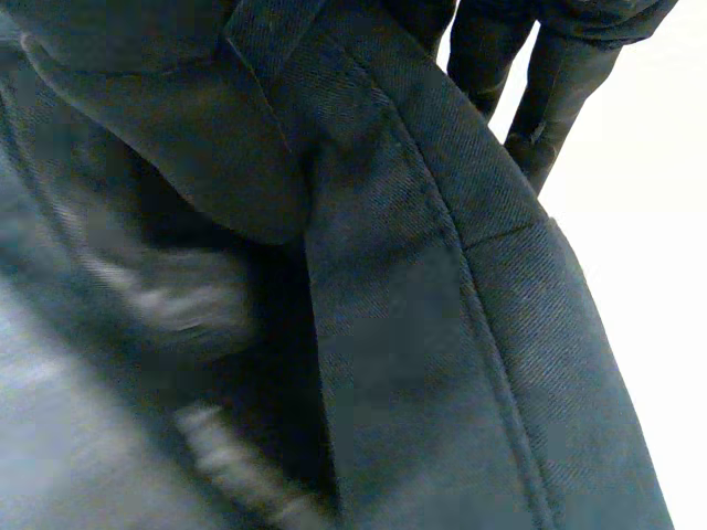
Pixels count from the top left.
* **3D distance between the spot at pixel (615,98) and the spot at pixel (668,324):** 301 millimeters.
* **camera depth of the spot at pixel (668,324):** 549 millimeters.
* **the spot at pixel (608,224) depth value:** 585 millimeters.
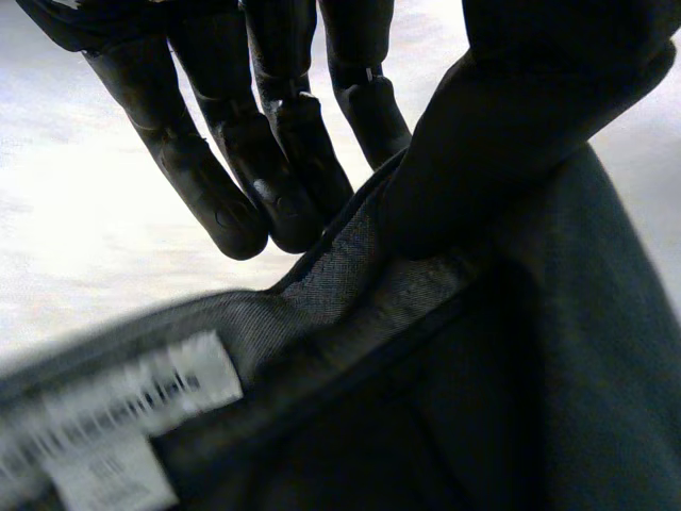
* **3D distance between the spot at pixel (164,290) and the spot at pixel (92,160):** 301 millimeters.
* **camera depth of the spot at pixel (97,103):** 800 millimeters.
* **the spot at pixel (60,132) depth value:** 753 millimeters.
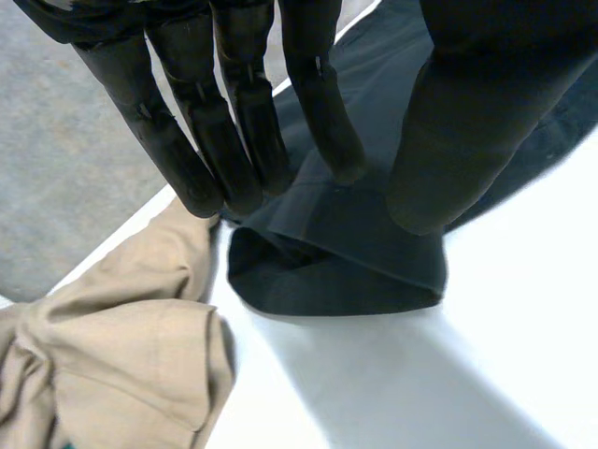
* **3D distance between the spot at pixel (36,280) and the spot at pixel (86,123):** 283 millimeters.
* **camera depth of the spot at pixel (86,123):** 574 millimeters.
* **the spot at pixel (24,211) depth value:** 578 millimeters.
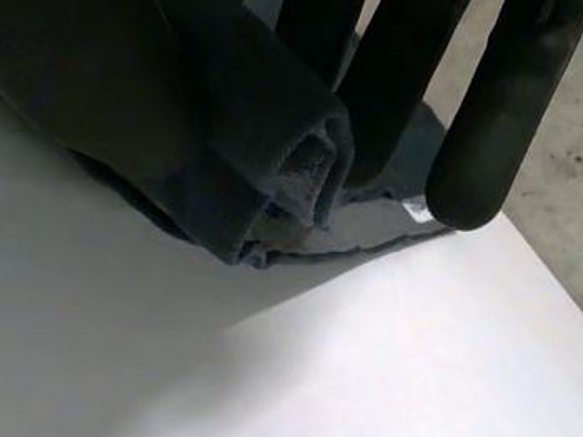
* **3D distance between the spot at pixel (433,369) and the spot at pixel (107,327):** 165 millimeters.
* **camera depth of the spot at pixel (279,389):** 215 millimeters.
* **the spot at pixel (107,327) depth value:** 184 millimeters.
